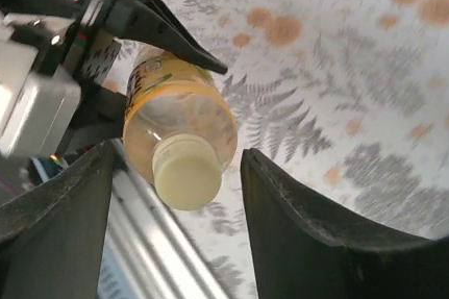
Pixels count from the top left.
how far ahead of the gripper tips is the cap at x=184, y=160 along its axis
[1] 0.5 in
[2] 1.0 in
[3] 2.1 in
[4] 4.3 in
[1]

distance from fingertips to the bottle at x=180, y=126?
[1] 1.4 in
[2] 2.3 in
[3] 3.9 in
[2]

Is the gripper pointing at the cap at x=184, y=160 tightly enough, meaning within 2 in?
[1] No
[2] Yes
[2]

